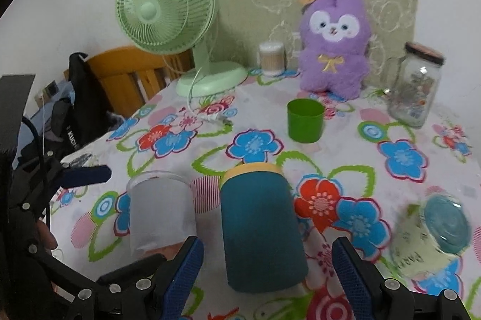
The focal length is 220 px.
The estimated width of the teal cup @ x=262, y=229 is 6 cm.
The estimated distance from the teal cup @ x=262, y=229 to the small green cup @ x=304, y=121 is 17 cm.
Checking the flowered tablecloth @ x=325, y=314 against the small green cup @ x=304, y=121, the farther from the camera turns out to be the small green cup.
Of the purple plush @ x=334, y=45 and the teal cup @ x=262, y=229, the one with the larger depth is the purple plush.
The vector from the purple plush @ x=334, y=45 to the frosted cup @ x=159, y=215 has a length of 37 cm.
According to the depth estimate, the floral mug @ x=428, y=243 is 13 cm from the camera.
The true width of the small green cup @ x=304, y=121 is 5 cm.
